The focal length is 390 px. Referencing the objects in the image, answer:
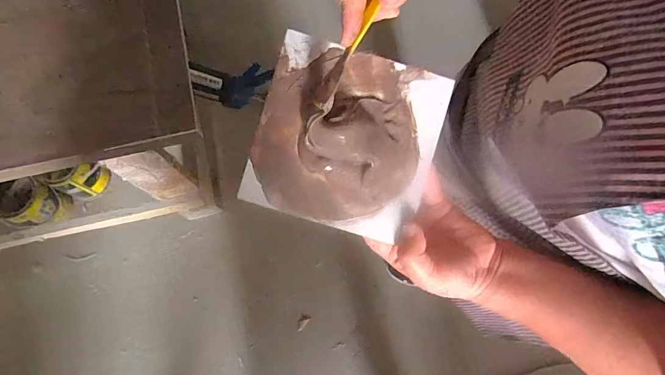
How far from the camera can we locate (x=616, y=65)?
21.4 cm

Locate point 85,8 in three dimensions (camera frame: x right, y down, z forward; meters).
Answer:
(-0.344, -0.249, 0.548)

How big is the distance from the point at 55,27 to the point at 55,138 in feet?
0.542

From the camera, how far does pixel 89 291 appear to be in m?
1.217

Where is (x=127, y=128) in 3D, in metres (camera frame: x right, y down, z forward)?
(-0.265, -0.076, 0.510)

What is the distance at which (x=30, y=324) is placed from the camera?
3.928 feet

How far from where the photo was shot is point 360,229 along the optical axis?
33.8 centimetres

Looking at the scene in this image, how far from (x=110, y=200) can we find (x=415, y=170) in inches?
49.39

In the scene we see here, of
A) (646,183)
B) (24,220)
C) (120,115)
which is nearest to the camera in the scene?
(646,183)

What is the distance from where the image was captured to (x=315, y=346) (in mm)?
1186

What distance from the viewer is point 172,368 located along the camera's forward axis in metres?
1.132

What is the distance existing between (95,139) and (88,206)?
918 mm

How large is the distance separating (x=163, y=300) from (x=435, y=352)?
828 millimetres

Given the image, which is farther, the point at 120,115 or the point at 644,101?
the point at 120,115

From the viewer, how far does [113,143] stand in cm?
50.7

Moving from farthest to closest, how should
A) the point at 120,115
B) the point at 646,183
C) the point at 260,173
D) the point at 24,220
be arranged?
the point at 24,220 > the point at 120,115 > the point at 260,173 > the point at 646,183

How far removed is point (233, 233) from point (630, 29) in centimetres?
122.3

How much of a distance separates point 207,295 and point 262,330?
0.661 ft

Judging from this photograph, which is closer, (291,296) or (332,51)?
(332,51)

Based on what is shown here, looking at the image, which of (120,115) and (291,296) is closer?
(120,115)

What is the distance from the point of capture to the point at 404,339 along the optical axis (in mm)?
1193

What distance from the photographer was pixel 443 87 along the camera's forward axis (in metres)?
0.340

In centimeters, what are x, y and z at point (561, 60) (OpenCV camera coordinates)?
(14.0, -7.8, 24.1)
